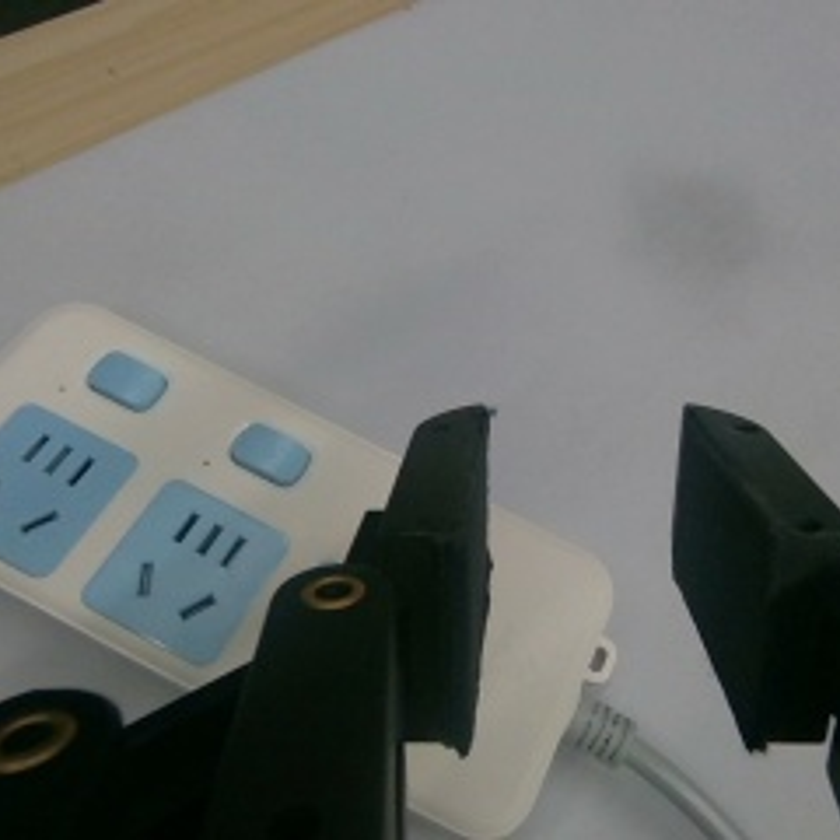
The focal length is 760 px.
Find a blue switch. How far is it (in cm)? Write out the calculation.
Position in the image: (124, 379)
Opposite edges: (94, 365), (160, 397)
Apparent size = √((160 − 94)² + (397 − 365)²) = 73 px
Real size ≈ 1.9 cm
Distance = focal length × real size ÷ apparent size = 760 × 1.9 ÷ 73 = 19.8 cm
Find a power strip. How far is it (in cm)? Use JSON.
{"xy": [113, 481], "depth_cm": 17.9}
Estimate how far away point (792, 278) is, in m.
0.28
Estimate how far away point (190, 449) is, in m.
0.19
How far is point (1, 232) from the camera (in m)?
0.24
